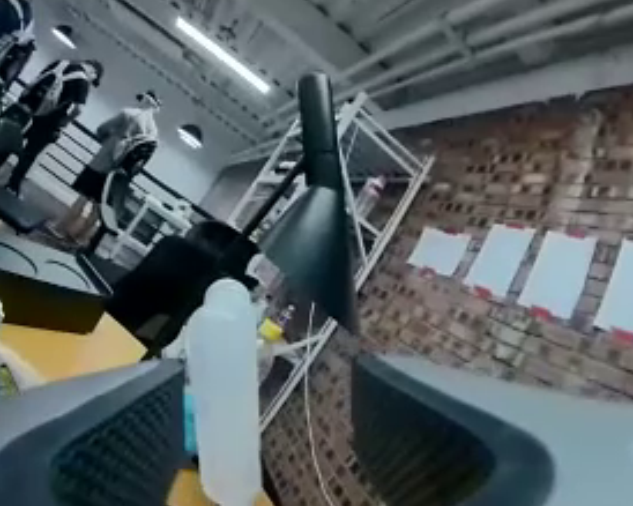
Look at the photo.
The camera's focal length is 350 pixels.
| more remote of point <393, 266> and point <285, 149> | Point <285, 149>. |
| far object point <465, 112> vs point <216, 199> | Point <216, 199>. |
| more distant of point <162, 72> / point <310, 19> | Point <162, 72>. |
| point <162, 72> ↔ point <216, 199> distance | 5.8 ft. |
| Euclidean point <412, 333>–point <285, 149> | 5.7 ft. |
